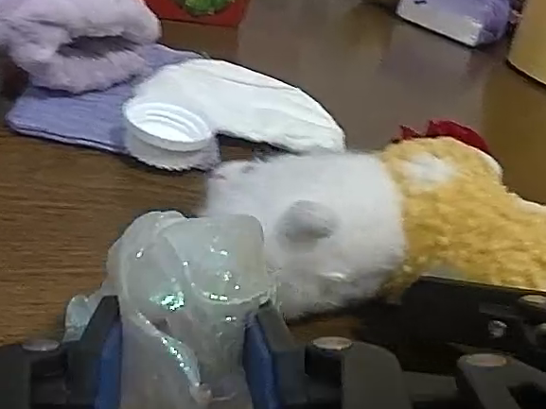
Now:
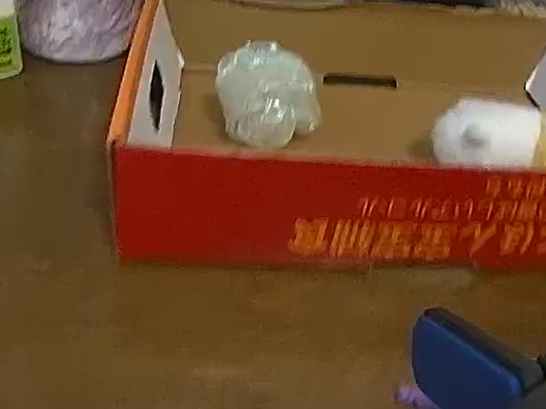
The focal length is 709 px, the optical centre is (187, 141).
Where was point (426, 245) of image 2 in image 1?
out of view
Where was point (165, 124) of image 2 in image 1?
out of view
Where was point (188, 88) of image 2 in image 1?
out of view
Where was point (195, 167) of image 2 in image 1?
out of view
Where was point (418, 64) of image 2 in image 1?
out of view
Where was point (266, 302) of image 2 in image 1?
out of view
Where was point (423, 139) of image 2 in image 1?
out of view
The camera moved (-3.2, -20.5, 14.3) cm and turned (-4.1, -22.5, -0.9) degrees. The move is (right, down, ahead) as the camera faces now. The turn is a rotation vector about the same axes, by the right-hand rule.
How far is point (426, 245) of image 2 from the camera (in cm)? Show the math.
In image 1: out of view, so can't triangulate
Depth ~ 34.3 cm
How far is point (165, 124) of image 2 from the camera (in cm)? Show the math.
In image 1: out of view, so can't triangulate
Depth ~ 44.0 cm
